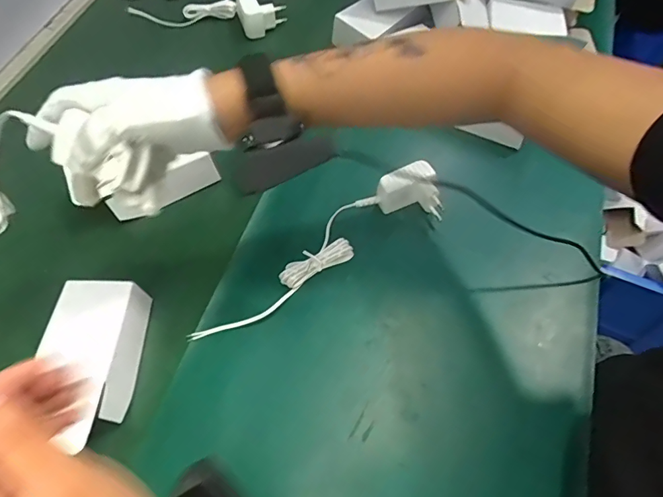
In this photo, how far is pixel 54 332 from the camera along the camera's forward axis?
0.394m

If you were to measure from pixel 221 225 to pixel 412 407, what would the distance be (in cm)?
28.5

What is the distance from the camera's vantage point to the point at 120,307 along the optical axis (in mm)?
400

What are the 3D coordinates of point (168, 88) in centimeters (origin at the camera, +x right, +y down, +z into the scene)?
(-10.9, -10.7, 30.7)

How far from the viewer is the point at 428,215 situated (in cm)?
47.6

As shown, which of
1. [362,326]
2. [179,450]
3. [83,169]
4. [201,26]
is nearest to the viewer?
[83,169]

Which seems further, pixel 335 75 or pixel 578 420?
pixel 578 420

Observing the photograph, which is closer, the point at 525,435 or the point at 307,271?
the point at 525,435

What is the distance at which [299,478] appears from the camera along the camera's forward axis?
36.7 centimetres

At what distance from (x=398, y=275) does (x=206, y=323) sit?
18.8cm

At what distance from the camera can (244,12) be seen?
626 mm

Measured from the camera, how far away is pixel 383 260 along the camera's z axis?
45.7cm

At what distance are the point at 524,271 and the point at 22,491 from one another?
417mm

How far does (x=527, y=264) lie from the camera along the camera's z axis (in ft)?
1.476

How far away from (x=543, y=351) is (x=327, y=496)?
227mm

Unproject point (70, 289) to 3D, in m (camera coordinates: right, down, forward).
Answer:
(-0.234, 0.037, 0.412)

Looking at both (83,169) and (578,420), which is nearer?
(83,169)

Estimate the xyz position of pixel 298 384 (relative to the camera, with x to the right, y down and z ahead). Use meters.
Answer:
(-0.029, 0.119, 0.401)

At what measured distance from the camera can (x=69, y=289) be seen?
1.350 feet

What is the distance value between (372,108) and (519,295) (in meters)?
0.236

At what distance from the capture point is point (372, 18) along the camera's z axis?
1.940 feet

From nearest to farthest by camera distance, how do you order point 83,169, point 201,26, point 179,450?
point 83,169
point 179,450
point 201,26

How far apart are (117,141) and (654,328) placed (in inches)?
40.55
